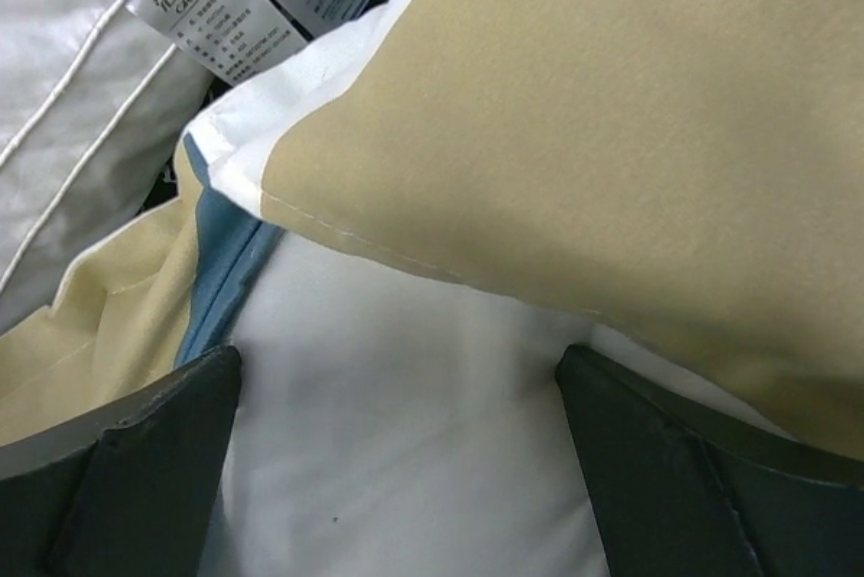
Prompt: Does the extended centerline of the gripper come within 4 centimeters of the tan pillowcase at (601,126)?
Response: no

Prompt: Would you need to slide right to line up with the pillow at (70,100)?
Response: no

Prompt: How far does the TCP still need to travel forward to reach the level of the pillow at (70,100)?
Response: approx. 12 centimeters

